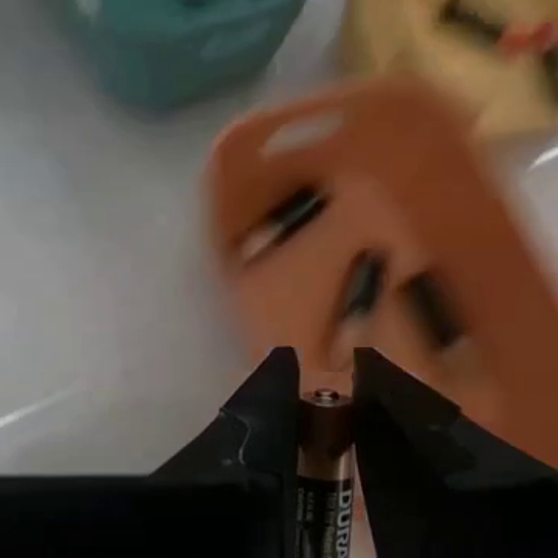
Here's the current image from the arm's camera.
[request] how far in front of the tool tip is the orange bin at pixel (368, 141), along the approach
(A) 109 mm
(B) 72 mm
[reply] A
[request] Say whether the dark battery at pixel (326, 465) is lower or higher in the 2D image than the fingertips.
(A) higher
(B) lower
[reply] B
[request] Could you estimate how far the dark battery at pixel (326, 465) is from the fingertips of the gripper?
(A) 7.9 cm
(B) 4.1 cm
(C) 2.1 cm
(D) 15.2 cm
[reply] C
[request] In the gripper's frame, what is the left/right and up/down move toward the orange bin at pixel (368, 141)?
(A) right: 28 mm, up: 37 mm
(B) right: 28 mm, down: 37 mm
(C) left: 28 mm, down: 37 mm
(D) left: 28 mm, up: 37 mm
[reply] A
